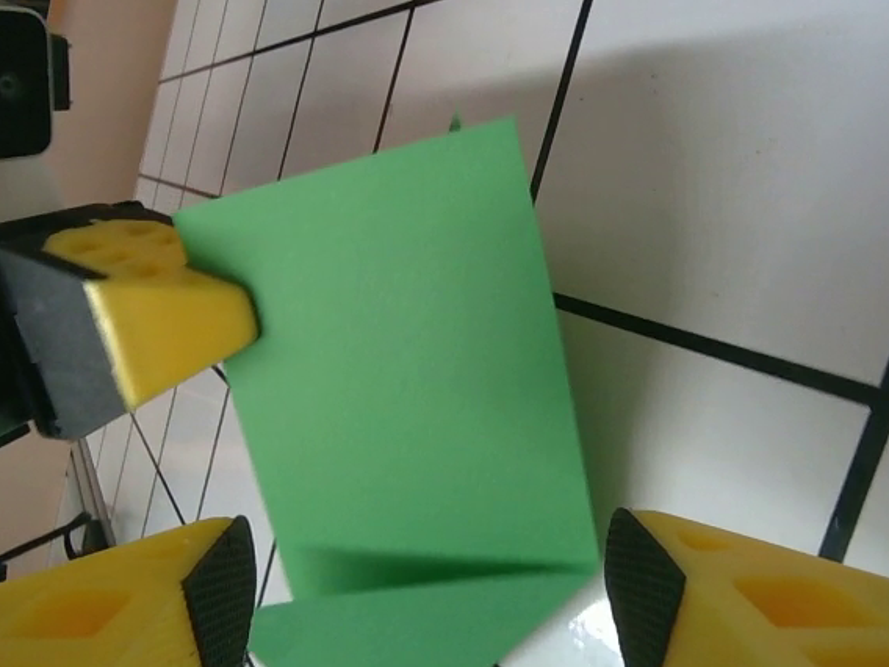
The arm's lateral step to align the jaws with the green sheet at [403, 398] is 6 millimeters left.
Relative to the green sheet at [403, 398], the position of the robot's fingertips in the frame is lower.
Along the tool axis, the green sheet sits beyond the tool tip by 56 millimeters.
